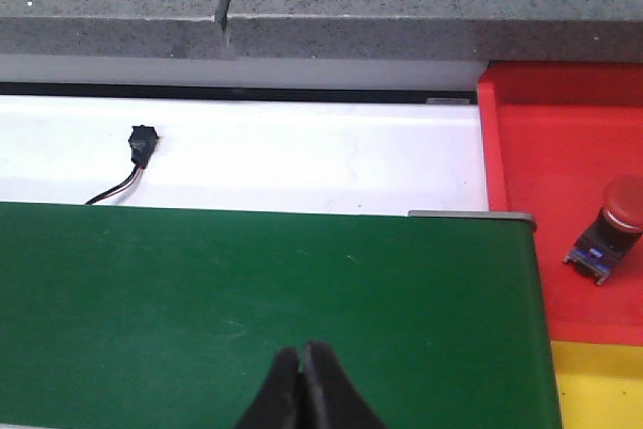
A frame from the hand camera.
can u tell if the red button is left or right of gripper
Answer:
right
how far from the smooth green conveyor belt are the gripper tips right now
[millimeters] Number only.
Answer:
231
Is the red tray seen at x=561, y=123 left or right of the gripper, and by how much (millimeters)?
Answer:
right 220
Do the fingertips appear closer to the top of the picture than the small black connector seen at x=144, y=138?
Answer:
no
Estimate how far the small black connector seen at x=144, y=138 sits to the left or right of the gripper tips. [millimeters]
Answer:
left 142
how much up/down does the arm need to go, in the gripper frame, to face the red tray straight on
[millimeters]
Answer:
up 8
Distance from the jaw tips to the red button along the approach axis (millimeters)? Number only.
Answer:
217
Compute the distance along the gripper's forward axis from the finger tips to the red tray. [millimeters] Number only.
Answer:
367
